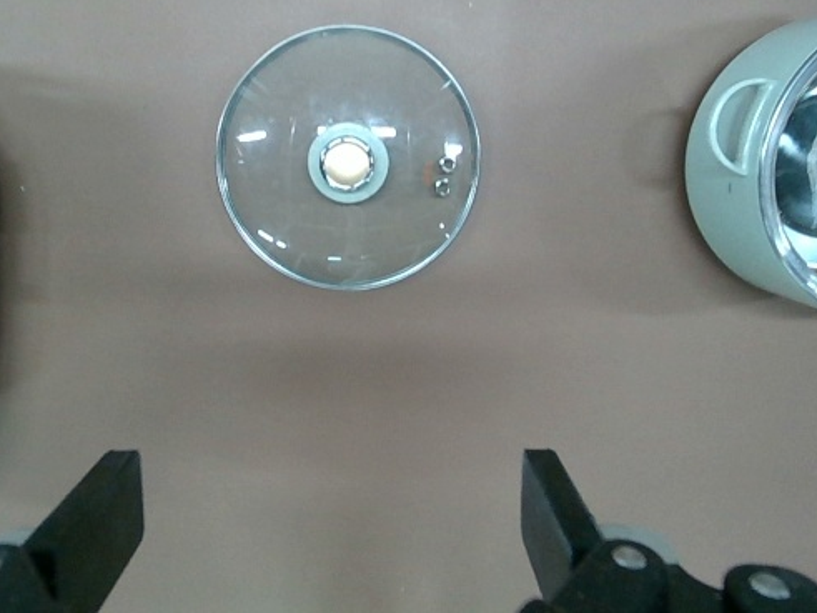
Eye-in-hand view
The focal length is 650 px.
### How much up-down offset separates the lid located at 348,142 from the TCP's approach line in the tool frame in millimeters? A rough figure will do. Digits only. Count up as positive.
94

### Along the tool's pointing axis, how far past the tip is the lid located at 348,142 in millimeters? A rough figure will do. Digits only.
381

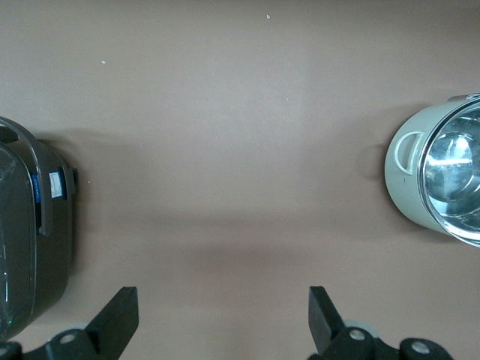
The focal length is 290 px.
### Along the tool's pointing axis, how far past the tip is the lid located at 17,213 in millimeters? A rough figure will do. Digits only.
281

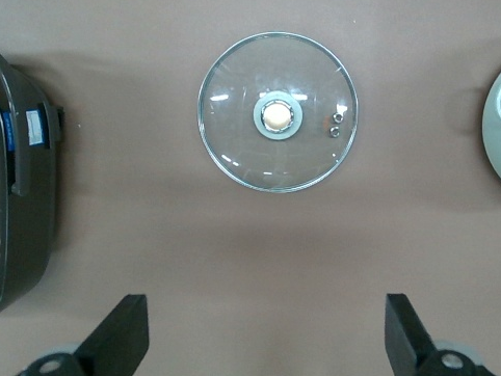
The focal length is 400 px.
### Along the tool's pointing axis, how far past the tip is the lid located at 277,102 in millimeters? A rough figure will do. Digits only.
400

